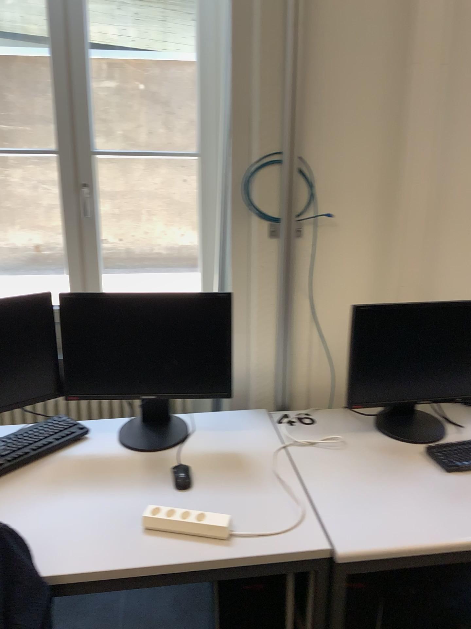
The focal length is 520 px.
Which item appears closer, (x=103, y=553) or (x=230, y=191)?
(x=103, y=553)

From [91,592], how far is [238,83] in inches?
64.3

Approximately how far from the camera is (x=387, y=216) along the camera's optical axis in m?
2.03

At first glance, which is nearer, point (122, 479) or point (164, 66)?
point (122, 479)

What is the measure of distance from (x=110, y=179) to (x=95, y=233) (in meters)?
1.97

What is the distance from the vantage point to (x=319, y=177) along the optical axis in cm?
195

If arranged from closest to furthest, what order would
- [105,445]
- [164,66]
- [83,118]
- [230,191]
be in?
[105,445] < [230,191] < [83,118] < [164,66]

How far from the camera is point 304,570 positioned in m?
1.32

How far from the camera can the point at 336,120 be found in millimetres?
1909

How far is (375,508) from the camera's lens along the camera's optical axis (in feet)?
4.69

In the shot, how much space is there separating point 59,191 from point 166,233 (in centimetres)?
196

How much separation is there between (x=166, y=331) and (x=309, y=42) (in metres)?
1.12

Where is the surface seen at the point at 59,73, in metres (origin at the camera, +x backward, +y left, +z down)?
(-2.22, 0.75, -1.00)

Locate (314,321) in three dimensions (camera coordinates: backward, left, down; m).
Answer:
(-2.09, -0.32, 0.06)

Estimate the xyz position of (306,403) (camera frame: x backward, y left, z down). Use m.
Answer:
(-2.16, -0.30, 0.39)

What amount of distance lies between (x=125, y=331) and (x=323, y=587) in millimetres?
942

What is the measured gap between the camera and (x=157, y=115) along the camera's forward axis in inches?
161

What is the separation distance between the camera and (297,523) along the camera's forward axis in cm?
137

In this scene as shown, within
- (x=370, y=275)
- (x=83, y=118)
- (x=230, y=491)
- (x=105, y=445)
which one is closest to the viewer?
(x=230, y=491)

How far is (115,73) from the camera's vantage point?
3963 millimetres

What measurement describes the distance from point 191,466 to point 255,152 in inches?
43.6

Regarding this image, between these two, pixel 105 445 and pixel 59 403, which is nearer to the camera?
pixel 105 445

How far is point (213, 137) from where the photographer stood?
232cm
